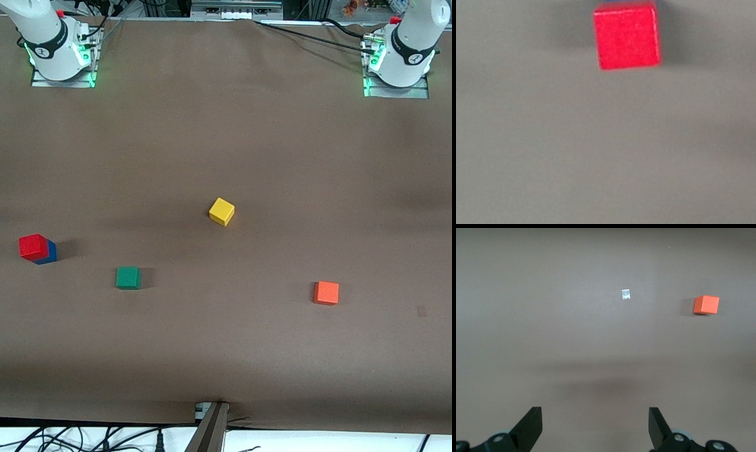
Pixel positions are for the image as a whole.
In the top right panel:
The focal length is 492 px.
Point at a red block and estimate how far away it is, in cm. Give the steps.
Location: (628, 37)
Opposite edges: (596, 34), (658, 29)
Span in pixels = sqrt((658 - 596)**2 + (34 - 29)**2) = 62 px
Physical span ~ 5.1 cm
Depth = focal length * physical span / span in pixels = 492 * 5.1 / 62 = 40.5 cm
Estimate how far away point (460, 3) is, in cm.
47.2
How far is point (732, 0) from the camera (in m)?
0.481
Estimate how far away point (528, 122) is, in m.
0.512
